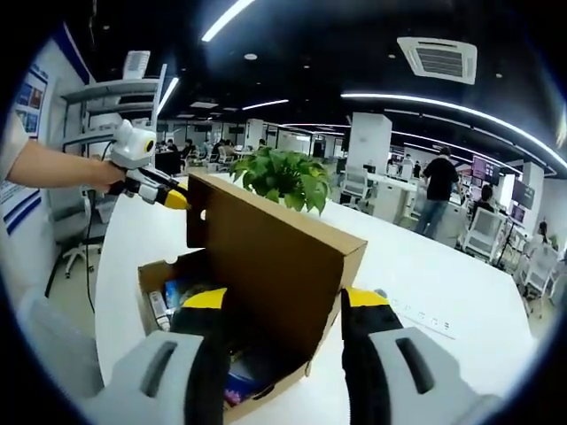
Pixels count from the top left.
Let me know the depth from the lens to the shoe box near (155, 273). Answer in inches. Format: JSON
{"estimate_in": 11.2}
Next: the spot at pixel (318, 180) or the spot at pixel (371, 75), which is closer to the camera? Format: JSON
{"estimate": "spot at pixel (318, 180)"}
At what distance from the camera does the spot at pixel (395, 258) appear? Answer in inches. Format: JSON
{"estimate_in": 21.6}
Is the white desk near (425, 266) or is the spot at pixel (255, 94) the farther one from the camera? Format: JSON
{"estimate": "spot at pixel (255, 94)"}
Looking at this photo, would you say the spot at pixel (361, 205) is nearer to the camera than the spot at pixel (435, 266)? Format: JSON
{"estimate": false}
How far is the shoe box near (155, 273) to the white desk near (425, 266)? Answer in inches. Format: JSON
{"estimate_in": 30.9}
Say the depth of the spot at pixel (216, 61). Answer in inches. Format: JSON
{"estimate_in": 99.8}
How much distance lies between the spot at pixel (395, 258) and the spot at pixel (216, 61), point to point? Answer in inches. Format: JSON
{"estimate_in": 154.9}
